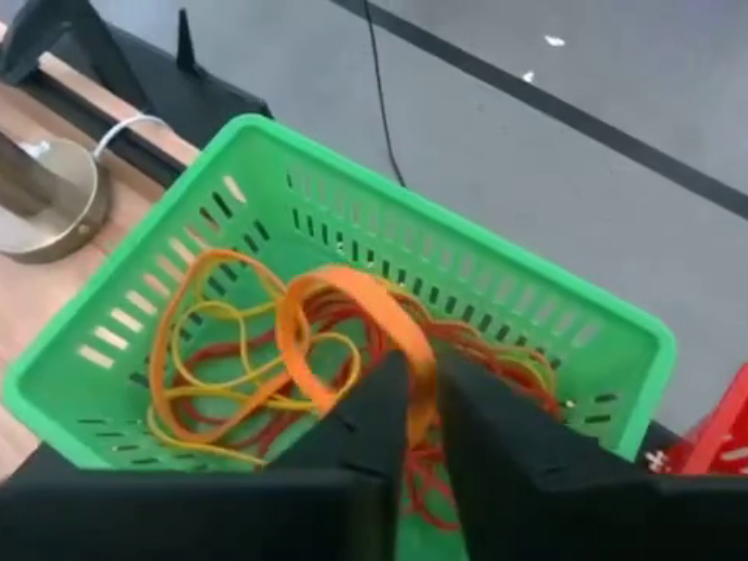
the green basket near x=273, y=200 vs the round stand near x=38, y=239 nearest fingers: the green basket
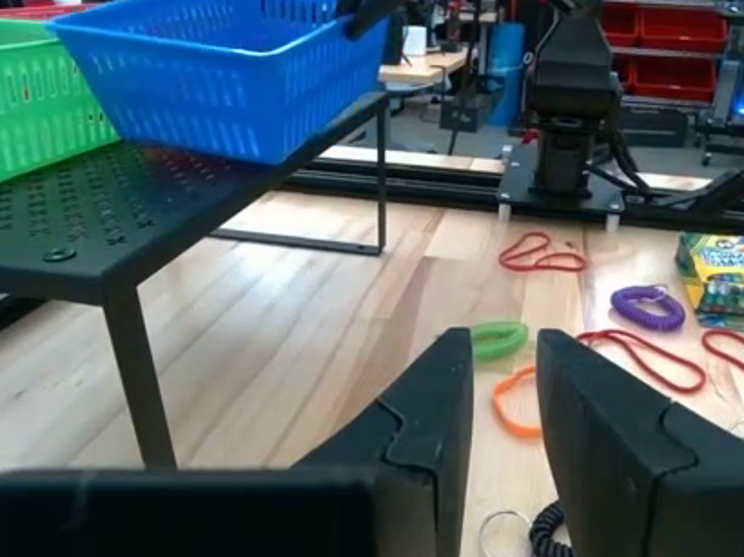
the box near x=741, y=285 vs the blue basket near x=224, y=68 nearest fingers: the blue basket
